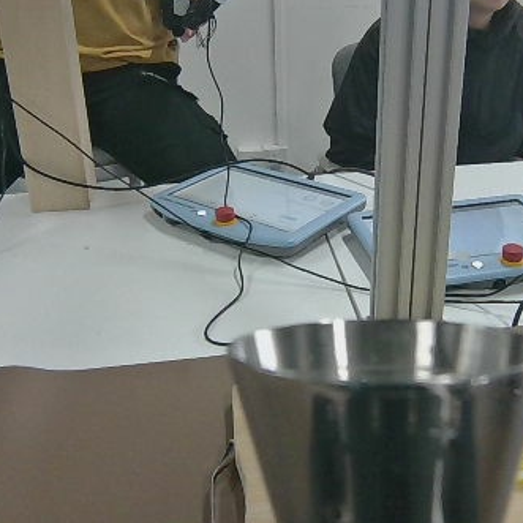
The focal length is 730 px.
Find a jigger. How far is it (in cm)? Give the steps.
Position in the image: (394, 503)
Opposite edges: (258, 455), (519, 455)
Size in the image = 519 - 258 = 261 px
True size ≈ 8.9 cm
Distance = focal length * true size / size in the image = 730 * 8.9 / 261 = 24.9 cm
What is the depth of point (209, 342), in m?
0.871
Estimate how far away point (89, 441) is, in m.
0.565
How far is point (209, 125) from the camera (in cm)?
146.7
